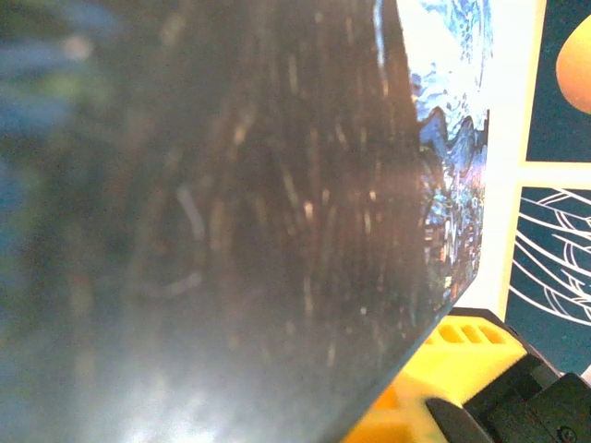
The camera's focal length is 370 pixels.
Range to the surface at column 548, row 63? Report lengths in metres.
0.580 m
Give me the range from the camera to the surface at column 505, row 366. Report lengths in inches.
5.8 in
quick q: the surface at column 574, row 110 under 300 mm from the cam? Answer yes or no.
No
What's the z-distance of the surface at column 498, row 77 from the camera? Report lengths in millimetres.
612 mm
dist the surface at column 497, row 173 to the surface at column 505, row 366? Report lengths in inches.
22.2 in
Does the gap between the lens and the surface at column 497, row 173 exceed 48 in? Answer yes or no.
No
